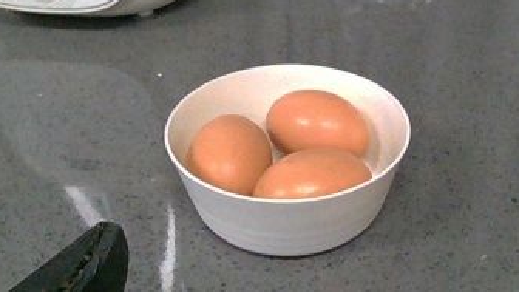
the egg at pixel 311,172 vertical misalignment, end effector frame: Down by 4 inches.
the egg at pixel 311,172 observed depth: 11 inches.
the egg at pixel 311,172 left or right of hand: Left.
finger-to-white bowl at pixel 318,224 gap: 7 inches.
